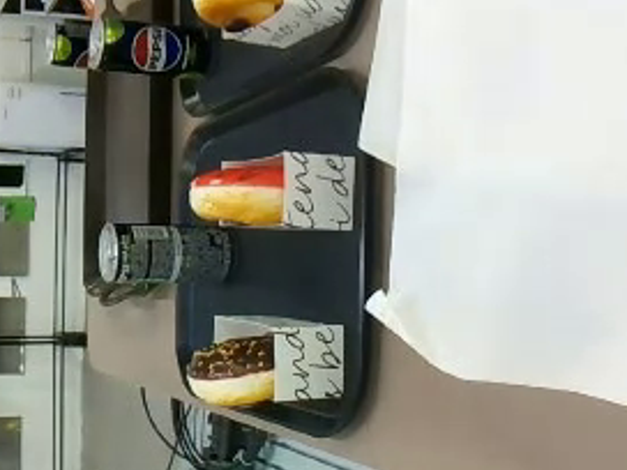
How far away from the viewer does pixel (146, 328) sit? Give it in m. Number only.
0.941
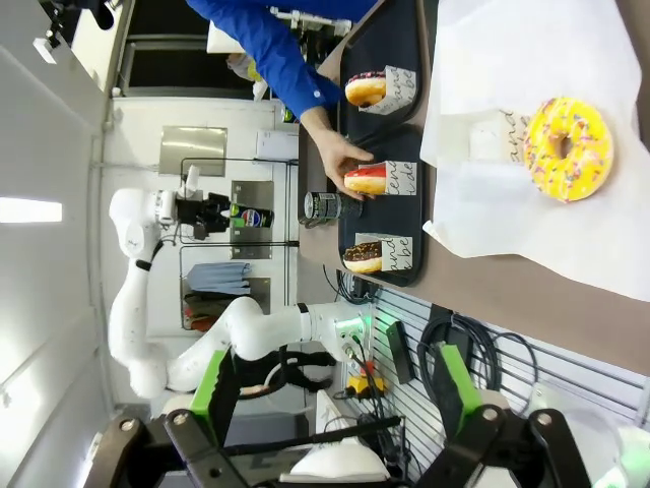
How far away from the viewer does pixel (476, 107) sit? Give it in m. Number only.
0.370
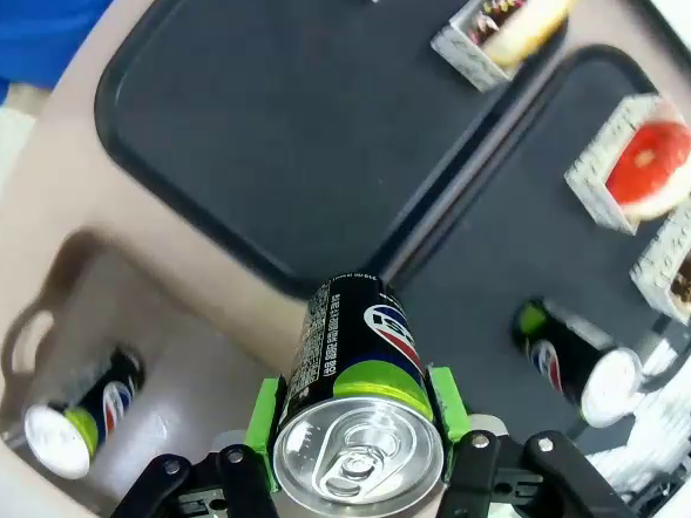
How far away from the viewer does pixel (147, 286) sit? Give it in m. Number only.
0.311
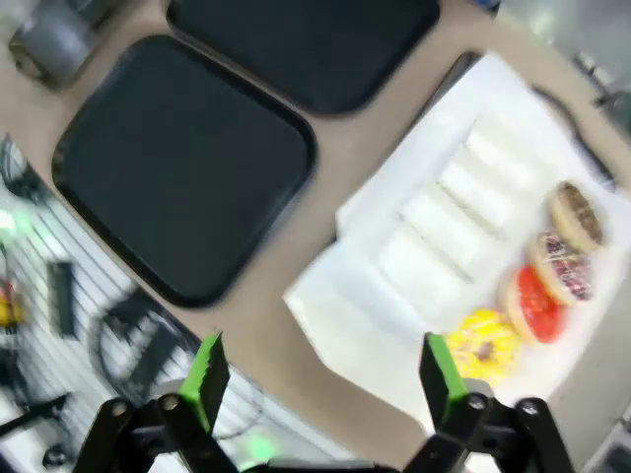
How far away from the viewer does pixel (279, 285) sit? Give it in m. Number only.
0.404
